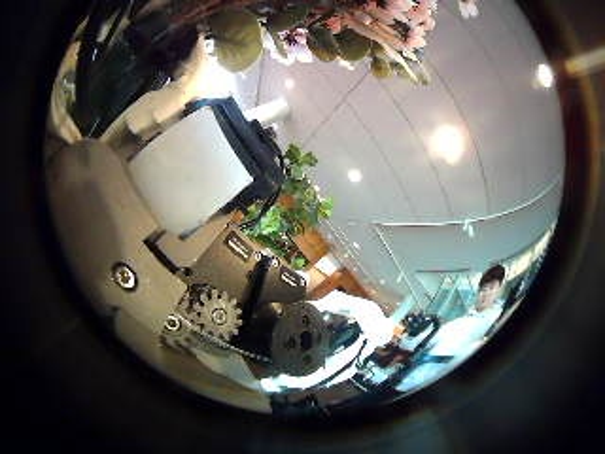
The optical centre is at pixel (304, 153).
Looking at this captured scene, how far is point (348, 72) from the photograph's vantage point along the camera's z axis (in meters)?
1.853

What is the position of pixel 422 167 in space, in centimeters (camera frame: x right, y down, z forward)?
(148.8, 17.1, 148.2)

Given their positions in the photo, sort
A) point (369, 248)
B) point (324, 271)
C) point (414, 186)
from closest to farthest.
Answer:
point (414, 186), point (369, 248), point (324, 271)

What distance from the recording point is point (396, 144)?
171.7 cm

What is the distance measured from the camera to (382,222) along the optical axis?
250.4 centimetres

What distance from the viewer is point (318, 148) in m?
3.442

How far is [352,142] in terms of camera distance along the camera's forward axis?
242.6 centimetres

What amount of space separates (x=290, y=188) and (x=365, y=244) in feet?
10.624

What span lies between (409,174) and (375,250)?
273.6 centimetres

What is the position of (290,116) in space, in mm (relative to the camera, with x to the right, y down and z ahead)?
(-415, -1056, 3946)

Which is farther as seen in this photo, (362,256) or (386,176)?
(362,256)

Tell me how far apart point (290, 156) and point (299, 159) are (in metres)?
0.132

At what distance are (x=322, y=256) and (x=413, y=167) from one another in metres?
6.628

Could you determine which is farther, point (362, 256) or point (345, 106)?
point (362, 256)

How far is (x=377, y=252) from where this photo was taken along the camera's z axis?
3060 millimetres

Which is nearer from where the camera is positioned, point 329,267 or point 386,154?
point 386,154

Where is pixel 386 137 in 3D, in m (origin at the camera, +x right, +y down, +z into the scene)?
(1.126, -0.231, 1.804)

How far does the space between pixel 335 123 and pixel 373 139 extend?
804 mm

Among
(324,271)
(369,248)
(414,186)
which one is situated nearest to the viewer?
(414,186)

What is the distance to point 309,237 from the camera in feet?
20.984

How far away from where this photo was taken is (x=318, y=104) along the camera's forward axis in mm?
2744

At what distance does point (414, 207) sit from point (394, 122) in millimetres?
1342

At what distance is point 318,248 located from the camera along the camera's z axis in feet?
20.438
